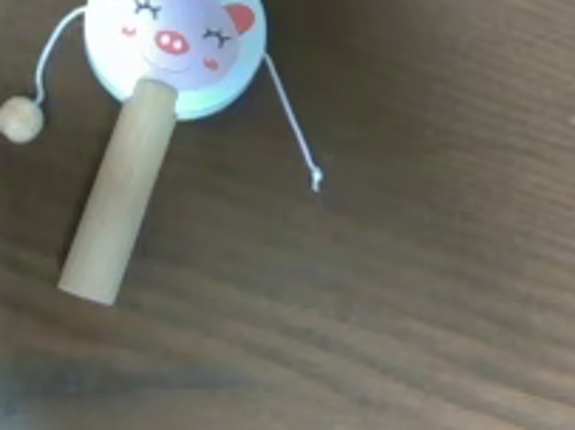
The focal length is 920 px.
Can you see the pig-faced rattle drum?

yes

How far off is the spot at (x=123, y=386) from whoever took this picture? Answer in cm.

around 24.2 centimeters

